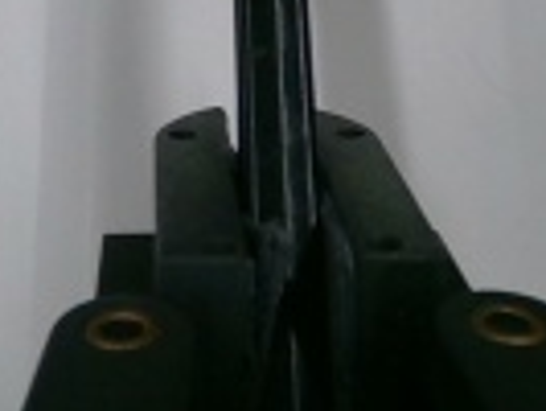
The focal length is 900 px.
Question: Is it the spot at 383,326 or the spot at 330,51 that's farther from the camera?
Answer: spot at 330,51

Question: In this picture, how far from the camera is the spot at 309,376 in meters? Round it. Digits only.
Answer: 0.09

Question: Of the spot at 465,182 and the spot at 478,351, which sits deeper in the scene?
Answer: spot at 465,182

Question: Could you work out the distance between the spot at 387,326 and the spot at 330,51 in meters? Round it. Digits only.
Answer: 0.15

